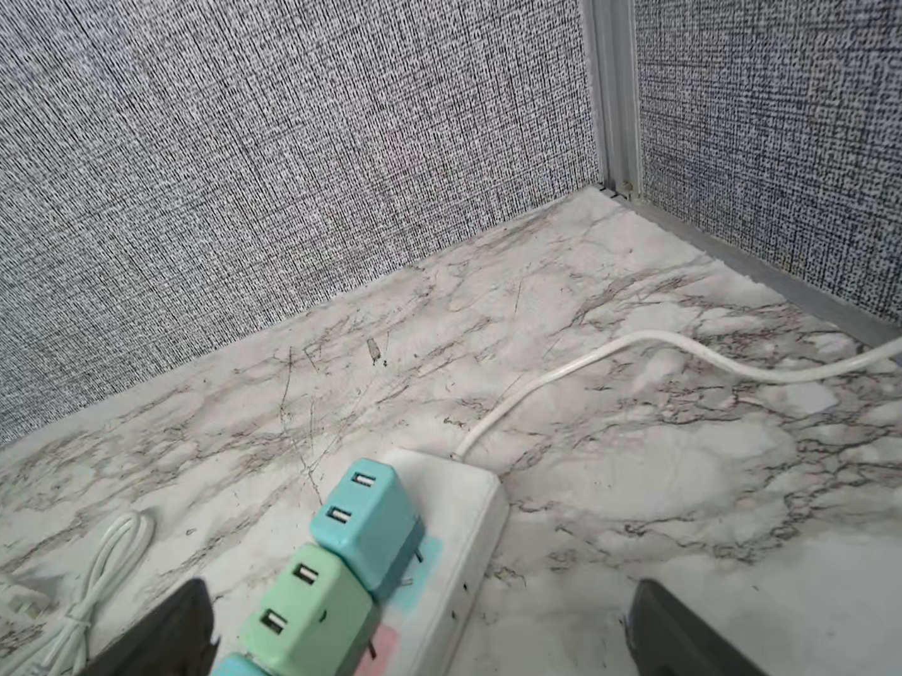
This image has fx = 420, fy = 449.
The blue square socket block @ 368,526 and the mint green plug @ 301,634: distance?
A) 70 mm B) 43 mm
=> B)
how wide the blue square socket block @ 368,526 is?
A) 49 mm B) 19 mm C) 30 mm
=> A)
How wide is the mint green plug @ 301,634 from the gripper's point of view?
A) 27 mm B) 41 mm C) 11 mm D) 18 mm
=> B)
Who's farther from the camera here, the blue square socket block @ 368,526 or the mint green plug @ 301,634?
A) the blue square socket block B) the mint green plug
=> A)
